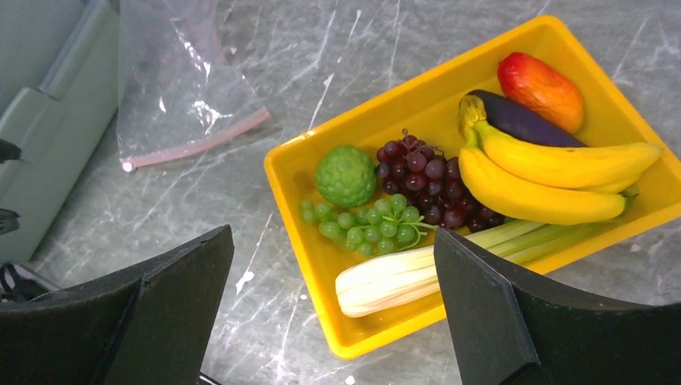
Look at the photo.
Which is the closer of the two, pixel (x=235, y=224) or pixel (x=530, y=297)?
Pixel (x=530, y=297).
For this image, is pixel (x=595, y=113) less than 500 millimetres away from the camera? Return a boolean.
True
Pixel (x=228, y=148) or pixel (x=566, y=131): which one is farther away from the camera?
Pixel (x=228, y=148).
Estimate how far from the lens pixel (x=332, y=108) is. Give it in mm. No need to be exact.
~486 millimetres.
What is the depth value of pixel (x=278, y=98) (mm)? No need to be exact.
~511 millimetres.
What is the distance between pixel (x=332, y=108) and pixel (x=278, y=98), measured point to point (mm)? No need to be exact.
~87 millimetres.
